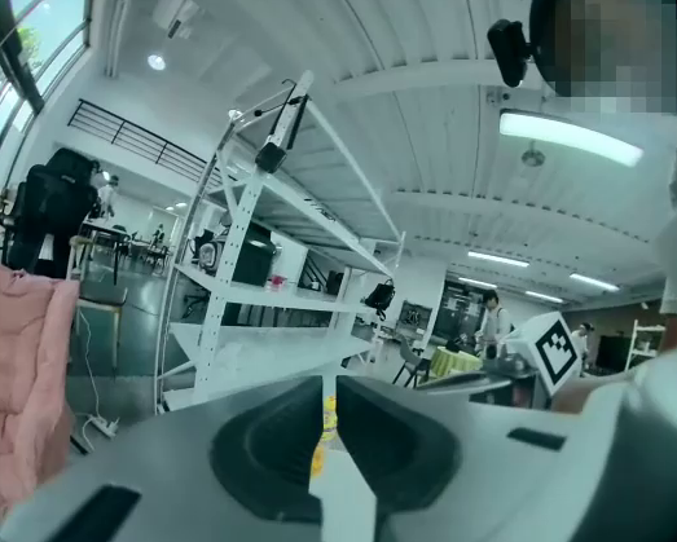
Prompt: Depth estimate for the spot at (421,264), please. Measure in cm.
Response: 542.8

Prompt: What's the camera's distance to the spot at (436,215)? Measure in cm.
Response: 328.3

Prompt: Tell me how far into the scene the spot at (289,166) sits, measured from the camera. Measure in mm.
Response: 1265

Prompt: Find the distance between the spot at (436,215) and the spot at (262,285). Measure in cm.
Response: 337.8

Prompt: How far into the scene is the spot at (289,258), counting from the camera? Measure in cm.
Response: 431.2

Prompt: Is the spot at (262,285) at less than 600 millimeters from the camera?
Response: No.

